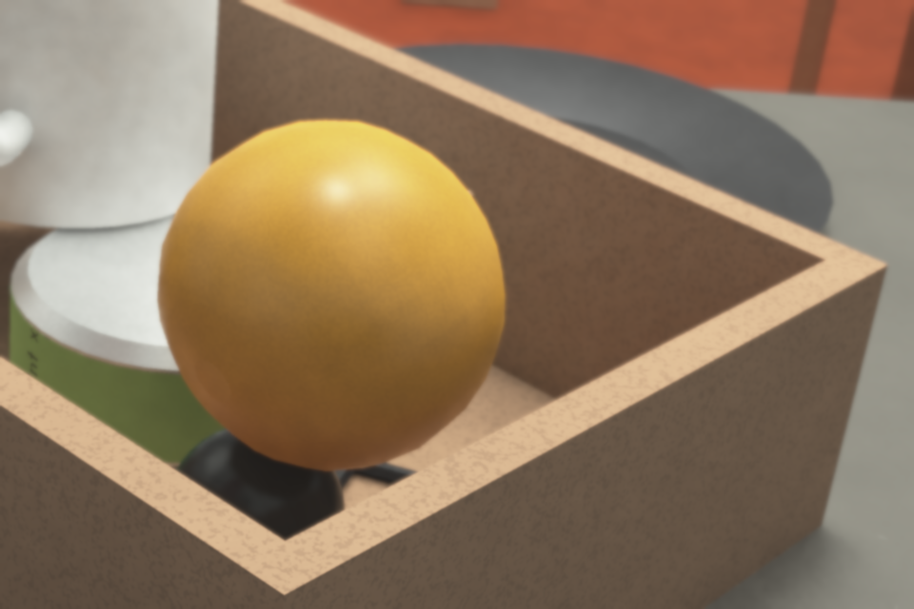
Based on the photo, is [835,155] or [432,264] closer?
[432,264]

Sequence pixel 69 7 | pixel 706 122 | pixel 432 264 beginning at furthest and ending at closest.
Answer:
pixel 706 122
pixel 69 7
pixel 432 264

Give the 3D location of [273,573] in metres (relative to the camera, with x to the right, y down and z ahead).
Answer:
(-0.031, 0.045, 0.323)

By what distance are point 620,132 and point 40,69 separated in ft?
0.878

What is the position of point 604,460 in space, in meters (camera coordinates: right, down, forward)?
(0.029, 0.031, 0.387)

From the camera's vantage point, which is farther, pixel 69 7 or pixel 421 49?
pixel 421 49

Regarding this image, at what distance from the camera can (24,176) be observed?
497mm

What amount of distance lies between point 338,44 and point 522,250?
0.265 feet

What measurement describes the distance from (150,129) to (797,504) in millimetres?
190

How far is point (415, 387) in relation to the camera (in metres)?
0.380

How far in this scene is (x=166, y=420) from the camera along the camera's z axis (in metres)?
0.463

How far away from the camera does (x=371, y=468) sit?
480mm

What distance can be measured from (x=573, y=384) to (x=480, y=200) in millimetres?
56

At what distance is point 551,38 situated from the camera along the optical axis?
257.7 cm

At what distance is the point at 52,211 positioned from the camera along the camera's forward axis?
0.501 meters

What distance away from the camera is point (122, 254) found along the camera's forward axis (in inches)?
19.53

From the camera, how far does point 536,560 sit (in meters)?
0.382

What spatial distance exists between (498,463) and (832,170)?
371mm

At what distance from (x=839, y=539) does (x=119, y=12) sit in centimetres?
22.4

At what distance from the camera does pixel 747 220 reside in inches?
18.57

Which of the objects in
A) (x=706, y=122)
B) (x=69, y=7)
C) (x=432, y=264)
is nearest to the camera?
(x=432, y=264)

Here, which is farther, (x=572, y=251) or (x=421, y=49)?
(x=421, y=49)

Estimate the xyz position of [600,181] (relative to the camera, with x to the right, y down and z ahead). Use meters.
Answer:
(0.037, -0.032, 0.495)
